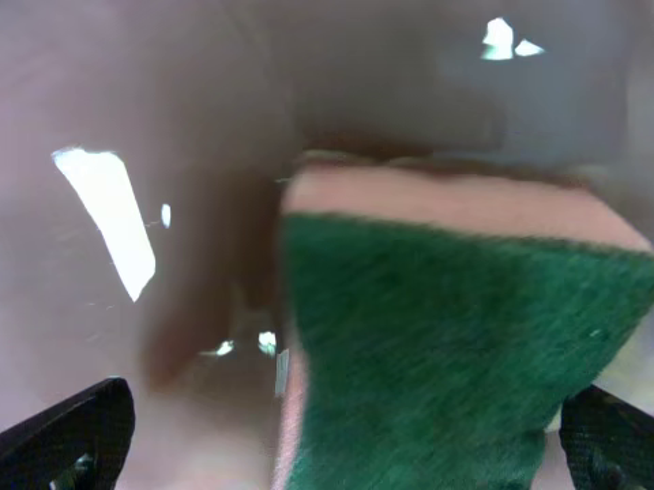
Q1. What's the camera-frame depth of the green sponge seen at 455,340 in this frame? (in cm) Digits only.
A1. 7.1

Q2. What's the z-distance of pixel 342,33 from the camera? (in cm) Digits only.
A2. 7.3

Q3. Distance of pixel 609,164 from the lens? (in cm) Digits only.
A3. 7.9

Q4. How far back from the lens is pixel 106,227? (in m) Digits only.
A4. 0.089

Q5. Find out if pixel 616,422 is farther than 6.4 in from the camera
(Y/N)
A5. N

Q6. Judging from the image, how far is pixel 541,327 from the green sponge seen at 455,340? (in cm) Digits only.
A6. 1.4

